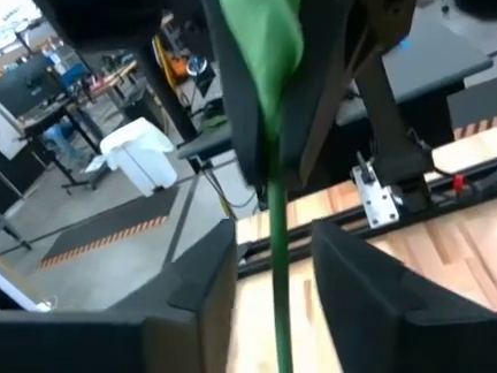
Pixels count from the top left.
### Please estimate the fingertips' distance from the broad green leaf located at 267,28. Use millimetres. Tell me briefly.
Measured from the fingertips, the broad green leaf located at 267,28 is 60 millimetres away.

